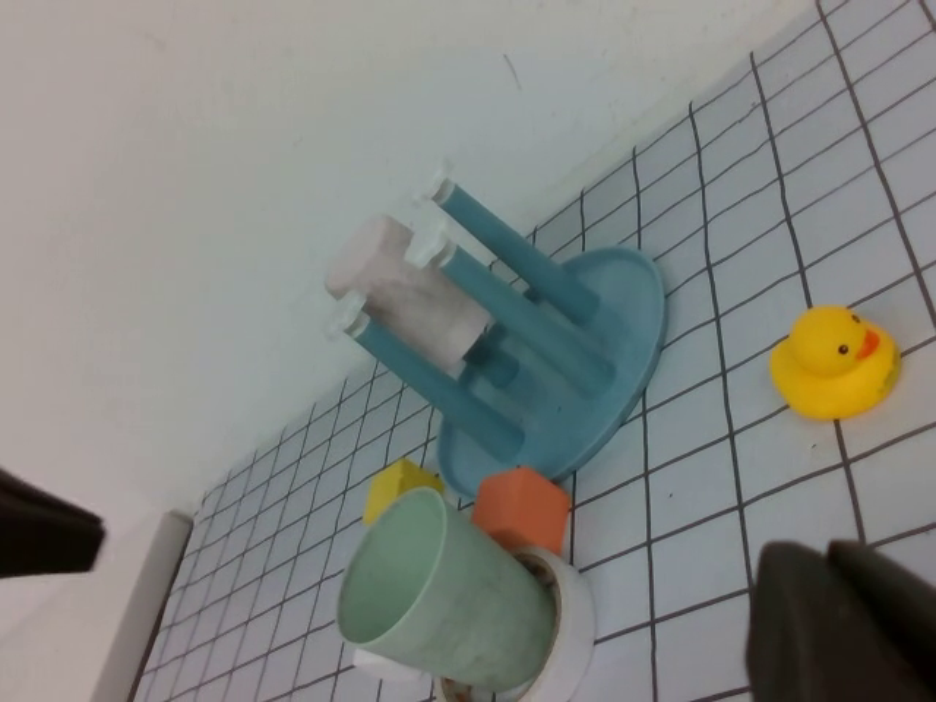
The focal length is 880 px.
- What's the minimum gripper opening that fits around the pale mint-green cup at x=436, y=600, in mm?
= 59
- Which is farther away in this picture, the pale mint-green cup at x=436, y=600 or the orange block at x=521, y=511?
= orange block
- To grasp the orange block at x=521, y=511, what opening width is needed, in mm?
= 44
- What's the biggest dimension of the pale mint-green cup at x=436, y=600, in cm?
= 9.2
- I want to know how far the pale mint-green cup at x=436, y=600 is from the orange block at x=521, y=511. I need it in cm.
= 7.9
